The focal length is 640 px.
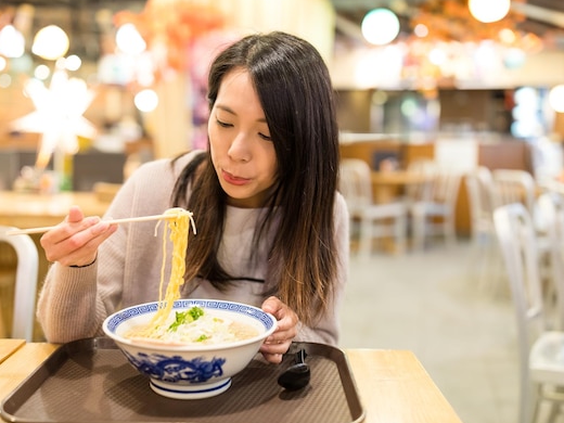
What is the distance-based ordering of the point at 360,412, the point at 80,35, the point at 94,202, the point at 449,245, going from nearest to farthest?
the point at 360,412 → the point at 94,202 → the point at 449,245 → the point at 80,35

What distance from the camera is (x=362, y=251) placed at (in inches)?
297

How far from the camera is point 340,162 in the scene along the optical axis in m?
1.47

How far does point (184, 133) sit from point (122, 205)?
5.78m

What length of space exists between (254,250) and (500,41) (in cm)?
1012

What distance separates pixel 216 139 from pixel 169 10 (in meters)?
5.46

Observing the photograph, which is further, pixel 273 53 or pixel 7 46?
pixel 7 46

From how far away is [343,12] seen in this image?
11.5m

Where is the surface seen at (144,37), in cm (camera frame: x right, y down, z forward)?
(-143, -181, 660)

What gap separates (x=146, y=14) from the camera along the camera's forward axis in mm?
6704

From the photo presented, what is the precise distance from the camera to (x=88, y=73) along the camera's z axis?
51.2 feet

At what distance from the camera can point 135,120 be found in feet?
48.3

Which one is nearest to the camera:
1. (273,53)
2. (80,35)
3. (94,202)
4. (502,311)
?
(273,53)

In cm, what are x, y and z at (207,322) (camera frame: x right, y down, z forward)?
(-12, 18, 106)

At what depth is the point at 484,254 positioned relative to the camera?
727 centimetres

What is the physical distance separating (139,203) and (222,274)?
28 centimetres

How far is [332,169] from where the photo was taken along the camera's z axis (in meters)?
1.44

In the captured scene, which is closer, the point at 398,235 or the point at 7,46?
the point at 7,46

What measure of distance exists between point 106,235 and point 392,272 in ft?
18.5

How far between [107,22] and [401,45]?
565 cm

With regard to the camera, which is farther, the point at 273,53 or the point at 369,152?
the point at 369,152

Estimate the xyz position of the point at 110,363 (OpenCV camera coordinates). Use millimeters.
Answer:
(-301, 267, 1113)

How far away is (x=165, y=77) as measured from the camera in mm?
6887
